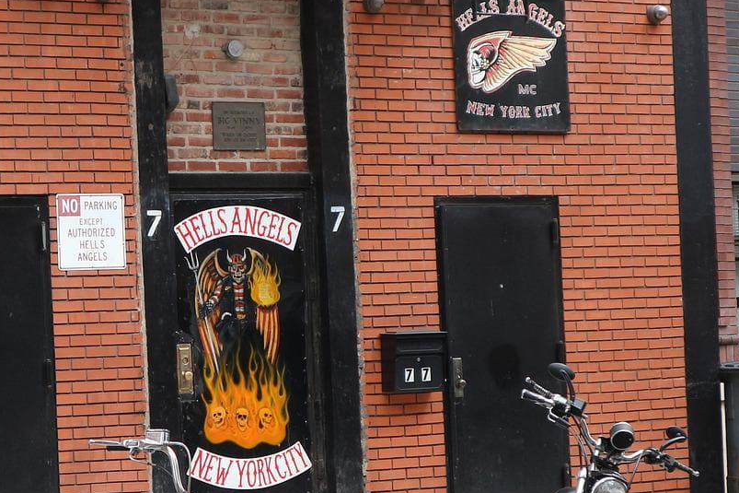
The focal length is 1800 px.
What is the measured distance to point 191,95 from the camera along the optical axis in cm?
1214

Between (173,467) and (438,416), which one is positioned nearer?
(173,467)

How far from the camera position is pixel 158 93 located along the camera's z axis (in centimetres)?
1179

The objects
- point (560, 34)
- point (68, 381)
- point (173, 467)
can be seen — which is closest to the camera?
point (173, 467)

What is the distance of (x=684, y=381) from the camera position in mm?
13796

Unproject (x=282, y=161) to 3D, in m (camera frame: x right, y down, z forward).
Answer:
(-0.60, -0.58, 12.40)

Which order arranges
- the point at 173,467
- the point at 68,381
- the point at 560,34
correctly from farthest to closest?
the point at 560,34 → the point at 68,381 → the point at 173,467

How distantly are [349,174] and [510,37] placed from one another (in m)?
1.68

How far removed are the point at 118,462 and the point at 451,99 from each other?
3.57m

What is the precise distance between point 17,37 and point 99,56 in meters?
0.58

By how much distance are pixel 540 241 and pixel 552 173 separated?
507 millimetres

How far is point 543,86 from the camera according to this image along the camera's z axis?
13.3 meters

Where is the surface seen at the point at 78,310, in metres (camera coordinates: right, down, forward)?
(-1.85, 0.40, 11.35)

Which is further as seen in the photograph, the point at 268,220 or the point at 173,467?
the point at 268,220

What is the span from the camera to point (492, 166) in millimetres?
13043

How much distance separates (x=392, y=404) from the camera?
12.5 meters

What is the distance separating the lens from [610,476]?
7.88 meters

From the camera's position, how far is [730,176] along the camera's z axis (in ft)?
51.3

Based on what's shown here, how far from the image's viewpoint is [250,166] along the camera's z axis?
12284 millimetres

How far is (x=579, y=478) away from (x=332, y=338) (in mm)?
4598

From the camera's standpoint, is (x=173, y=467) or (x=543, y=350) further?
(x=543, y=350)

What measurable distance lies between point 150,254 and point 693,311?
4.51 metres

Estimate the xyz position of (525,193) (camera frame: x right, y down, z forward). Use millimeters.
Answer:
(1118, -381, 13153)
